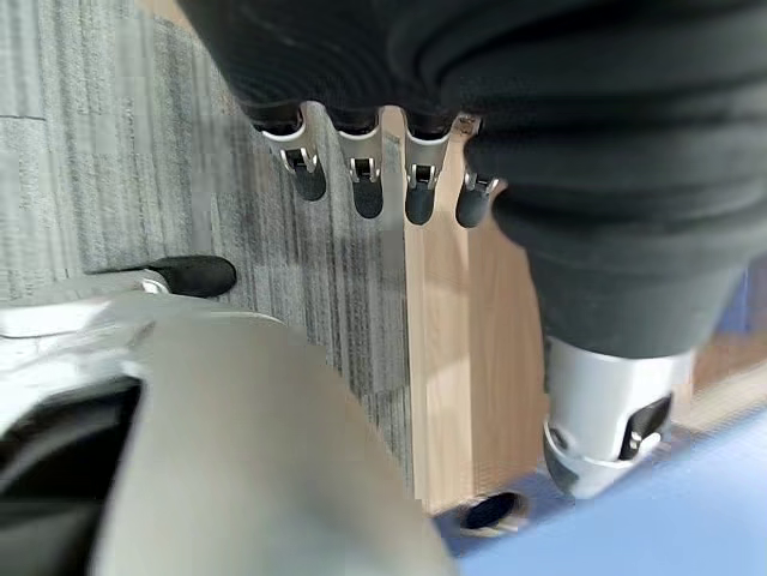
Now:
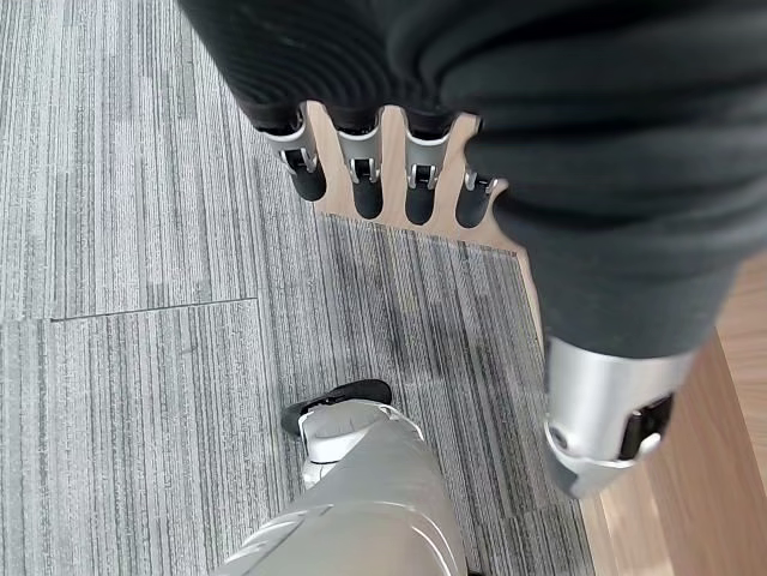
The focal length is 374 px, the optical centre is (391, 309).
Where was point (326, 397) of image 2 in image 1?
[147, 266]
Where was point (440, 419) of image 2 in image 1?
[291, 306]
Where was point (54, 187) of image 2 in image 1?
out of view
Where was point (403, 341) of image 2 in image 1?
[256, 216]
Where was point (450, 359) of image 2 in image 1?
[310, 245]
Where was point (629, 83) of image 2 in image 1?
on the gripper
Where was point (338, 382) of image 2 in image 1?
[167, 251]
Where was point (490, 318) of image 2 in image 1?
hidden
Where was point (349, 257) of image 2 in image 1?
[192, 92]
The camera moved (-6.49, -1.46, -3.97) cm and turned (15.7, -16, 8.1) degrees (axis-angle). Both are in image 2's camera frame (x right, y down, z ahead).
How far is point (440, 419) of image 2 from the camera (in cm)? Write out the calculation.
In image 1: (291, 306)
Lens distortion: small
Corrected for the turn = (291, 306) rotated by (-15.7, 16, -8.1) degrees = (404, 417)
Parallax in x = 404 − 440 = -36 px
Pixels from centre = 404 − 391 = 13 px
Depth = (focal length × move right − pixels from centre × move ahead) ÷ parallax = (374 × (-6.49) − 13 × (-3.97)) ÷ (-36) = (-2427.26 − (-51.61)) ÷ (-36) = -2375.65 ÷ (-36) = 66.0 cm
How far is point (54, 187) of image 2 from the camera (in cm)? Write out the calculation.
In image 1: out of view, so can't triangulate
Estimated depth ≈ 61.9 cm
